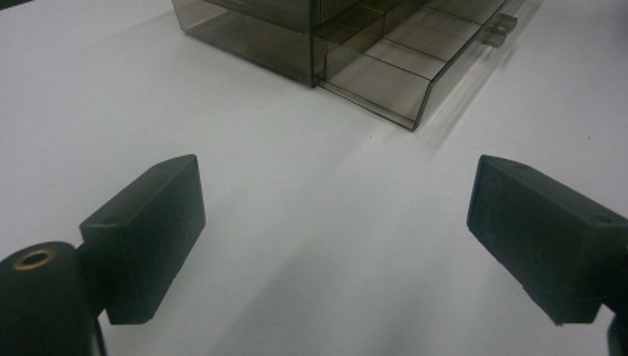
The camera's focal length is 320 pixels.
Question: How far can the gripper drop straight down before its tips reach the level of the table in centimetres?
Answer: The tips are 3.3 centimeters up.

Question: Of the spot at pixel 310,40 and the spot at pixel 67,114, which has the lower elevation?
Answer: It's the spot at pixel 67,114.

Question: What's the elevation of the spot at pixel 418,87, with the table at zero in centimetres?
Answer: It's 2.5 centimeters up.

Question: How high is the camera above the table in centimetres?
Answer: It's 11.8 centimeters up.

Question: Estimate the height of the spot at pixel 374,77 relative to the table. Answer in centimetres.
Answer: Its height is 2.0 centimeters.

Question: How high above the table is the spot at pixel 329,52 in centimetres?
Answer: It's 2.3 centimeters up.

